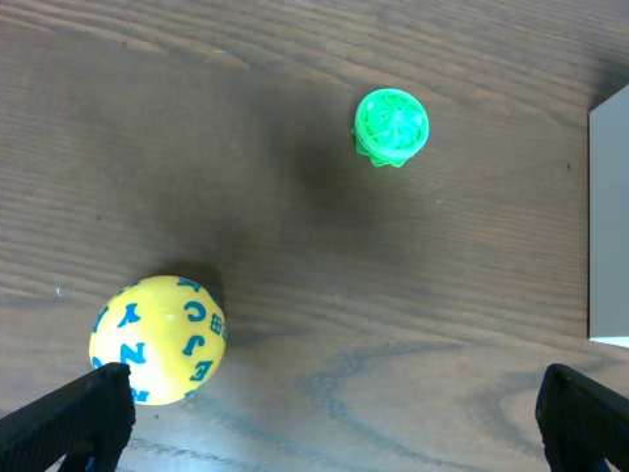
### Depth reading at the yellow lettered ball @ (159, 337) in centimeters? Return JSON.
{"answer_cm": 19.8}

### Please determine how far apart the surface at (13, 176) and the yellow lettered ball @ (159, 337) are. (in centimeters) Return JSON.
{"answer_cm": 16.2}

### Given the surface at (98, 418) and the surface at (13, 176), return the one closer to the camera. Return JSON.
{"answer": "surface at (98, 418)"}

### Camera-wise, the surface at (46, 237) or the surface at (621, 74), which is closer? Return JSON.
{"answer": "surface at (46, 237)"}

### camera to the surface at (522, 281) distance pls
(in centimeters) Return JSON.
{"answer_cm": 29.7}

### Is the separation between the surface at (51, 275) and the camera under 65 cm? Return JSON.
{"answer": true}

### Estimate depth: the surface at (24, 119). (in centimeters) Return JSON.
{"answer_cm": 28.2}

